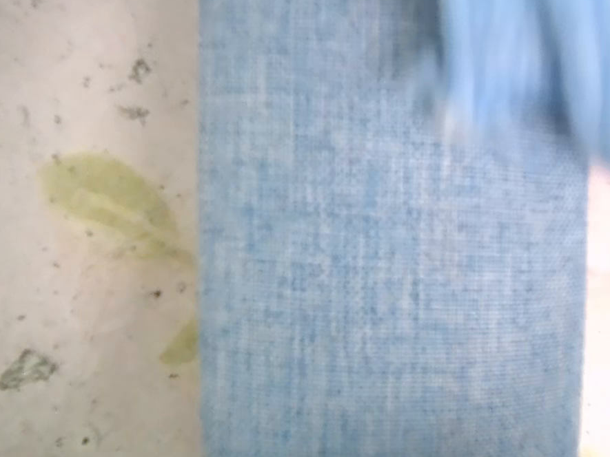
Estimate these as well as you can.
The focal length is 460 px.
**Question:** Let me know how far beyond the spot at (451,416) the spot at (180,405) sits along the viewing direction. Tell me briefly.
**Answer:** The front-to-back separation from the spot at (451,416) back to the spot at (180,405) is 3.6 cm.

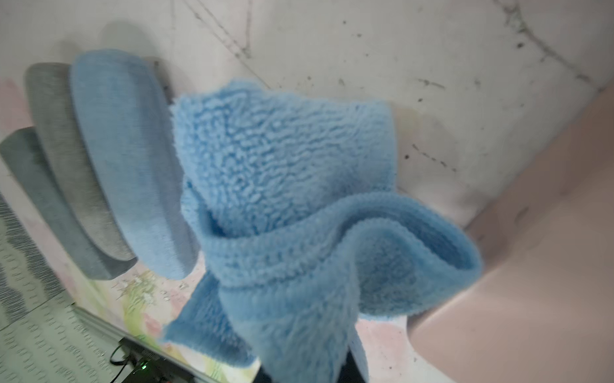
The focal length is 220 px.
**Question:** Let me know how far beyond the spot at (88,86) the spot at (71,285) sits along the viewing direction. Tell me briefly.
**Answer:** The front-to-back separation from the spot at (88,86) back to the spot at (71,285) is 33.2 cm.

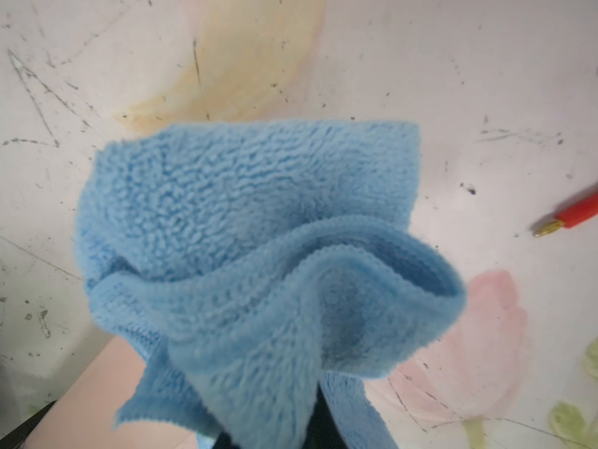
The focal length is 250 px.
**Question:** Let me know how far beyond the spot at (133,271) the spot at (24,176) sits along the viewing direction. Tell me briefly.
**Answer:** The front-to-back separation from the spot at (133,271) back to the spot at (24,176) is 8.5 cm.

